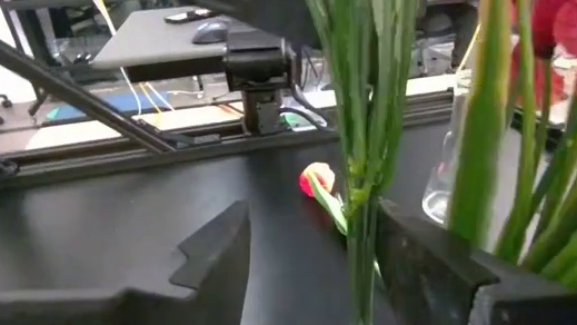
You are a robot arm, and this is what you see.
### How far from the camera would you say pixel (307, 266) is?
approx. 32.3 centimeters

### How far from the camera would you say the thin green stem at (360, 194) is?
approx. 9.9 centimeters

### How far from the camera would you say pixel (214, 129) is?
approx. 52.6 centimeters

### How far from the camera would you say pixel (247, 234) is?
approx. 9.1 centimeters

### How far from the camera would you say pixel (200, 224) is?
approx. 37.7 centimeters

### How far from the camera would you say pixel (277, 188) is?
approx. 42.5 centimeters

